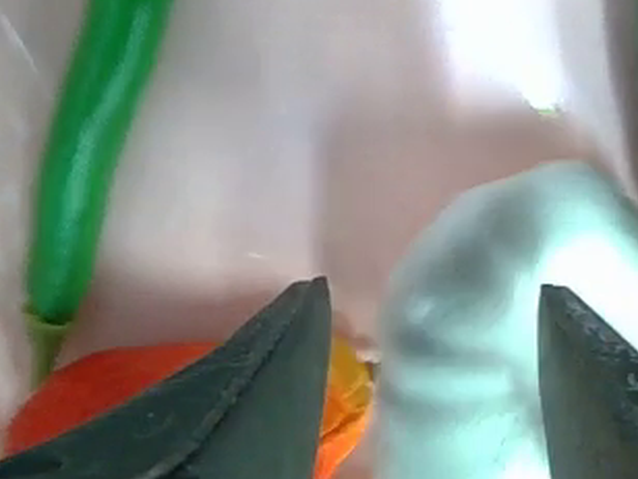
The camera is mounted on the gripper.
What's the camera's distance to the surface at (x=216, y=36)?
That's 18.2 cm.

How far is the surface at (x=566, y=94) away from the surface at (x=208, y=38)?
The distance is about 7.7 cm.

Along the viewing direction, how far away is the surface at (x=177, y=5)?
The surface at (x=177, y=5) sits about 17.9 cm away.

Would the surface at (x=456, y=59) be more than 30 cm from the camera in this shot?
No

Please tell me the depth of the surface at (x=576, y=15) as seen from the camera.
The depth is 18.0 cm.

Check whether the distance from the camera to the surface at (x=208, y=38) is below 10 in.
Yes

